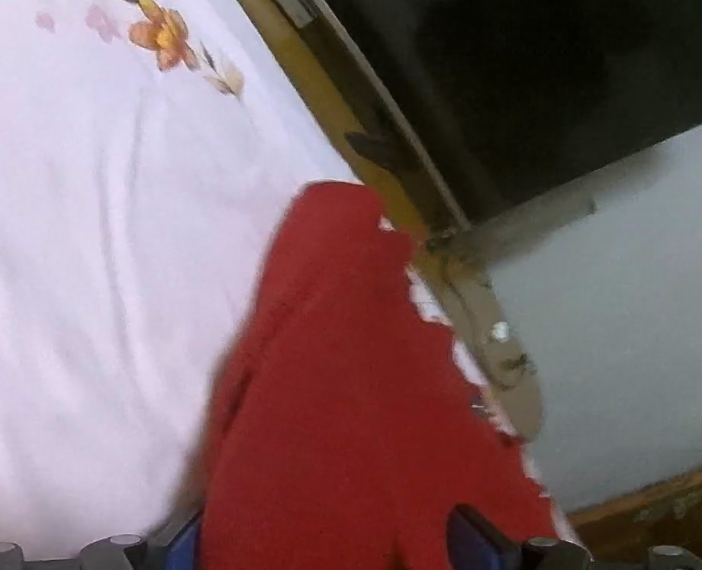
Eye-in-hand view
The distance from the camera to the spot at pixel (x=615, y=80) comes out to 72.5 cm.
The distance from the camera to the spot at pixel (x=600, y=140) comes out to 77.0 cm.
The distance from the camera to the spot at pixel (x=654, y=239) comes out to 108.1 cm.
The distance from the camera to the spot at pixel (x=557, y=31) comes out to 70.9 cm.
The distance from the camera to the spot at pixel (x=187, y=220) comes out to 18.8 cm.
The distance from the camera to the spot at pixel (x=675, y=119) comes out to 73.0 cm.
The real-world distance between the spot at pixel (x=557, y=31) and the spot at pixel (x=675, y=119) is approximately 21.7 cm.
